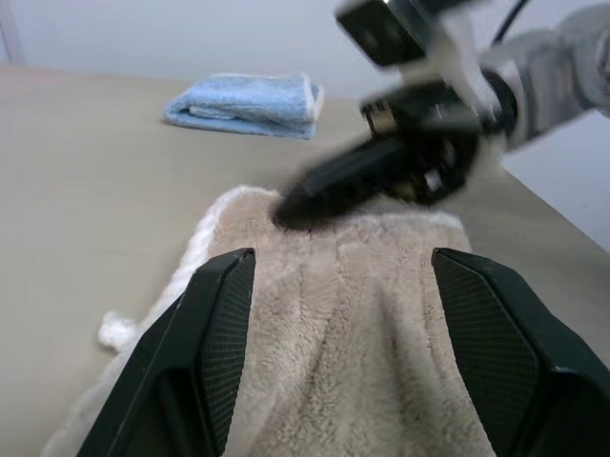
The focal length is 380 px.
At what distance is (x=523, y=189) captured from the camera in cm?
36.2

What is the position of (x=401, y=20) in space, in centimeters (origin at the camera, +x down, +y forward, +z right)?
(-9.0, 15.8, 4.1)

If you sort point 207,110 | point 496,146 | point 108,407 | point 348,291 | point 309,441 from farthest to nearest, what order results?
point 207,110 → point 496,146 → point 348,291 → point 309,441 → point 108,407

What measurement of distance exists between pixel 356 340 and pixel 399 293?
0.03m

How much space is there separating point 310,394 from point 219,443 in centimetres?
4.6

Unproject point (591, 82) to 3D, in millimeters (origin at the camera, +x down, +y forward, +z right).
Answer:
(-88, 217, 168)

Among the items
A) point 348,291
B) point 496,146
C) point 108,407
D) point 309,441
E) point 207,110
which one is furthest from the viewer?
point 207,110

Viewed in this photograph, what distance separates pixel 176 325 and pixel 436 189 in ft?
0.58

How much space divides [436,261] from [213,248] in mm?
102

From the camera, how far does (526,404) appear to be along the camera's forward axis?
61 mm

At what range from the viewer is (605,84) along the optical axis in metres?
0.21

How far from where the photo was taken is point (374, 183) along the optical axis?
19.6cm

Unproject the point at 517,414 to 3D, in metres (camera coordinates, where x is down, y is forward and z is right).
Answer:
(0.031, 0.063, 0.036)

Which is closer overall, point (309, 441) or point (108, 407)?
point (108, 407)

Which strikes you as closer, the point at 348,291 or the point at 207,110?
the point at 348,291

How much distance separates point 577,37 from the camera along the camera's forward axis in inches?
8.60

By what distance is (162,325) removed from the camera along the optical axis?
0.224ft

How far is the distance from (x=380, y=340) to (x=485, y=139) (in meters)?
0.13

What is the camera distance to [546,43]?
0.714 feet

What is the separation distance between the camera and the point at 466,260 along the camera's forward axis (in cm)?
8.9

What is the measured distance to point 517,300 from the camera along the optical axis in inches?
2.75

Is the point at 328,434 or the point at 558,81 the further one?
the point at 558,81

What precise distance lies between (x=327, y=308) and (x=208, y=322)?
71 millimetres
